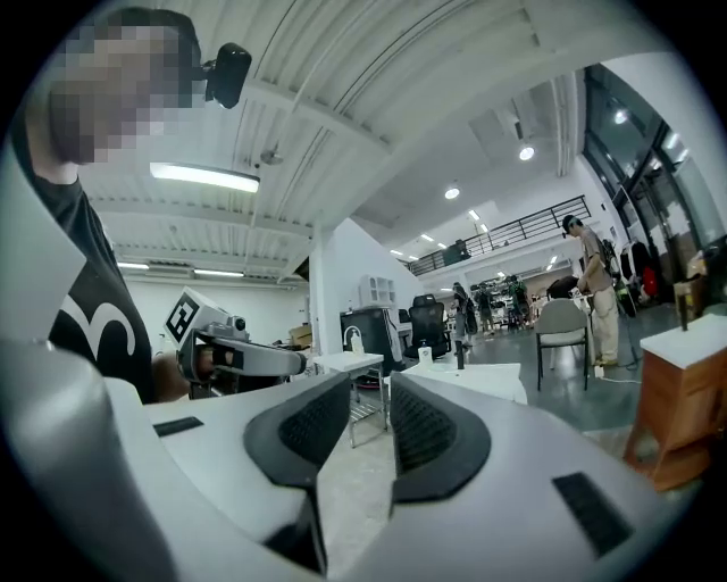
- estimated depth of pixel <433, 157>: 4.6 m
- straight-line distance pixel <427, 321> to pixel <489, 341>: 2.7 m
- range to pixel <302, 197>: 2.1 m
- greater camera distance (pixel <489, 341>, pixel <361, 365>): pixel <489, 341>
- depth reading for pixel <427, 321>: 2.3 m
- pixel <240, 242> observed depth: 3.0 m
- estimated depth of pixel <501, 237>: 5.4 m
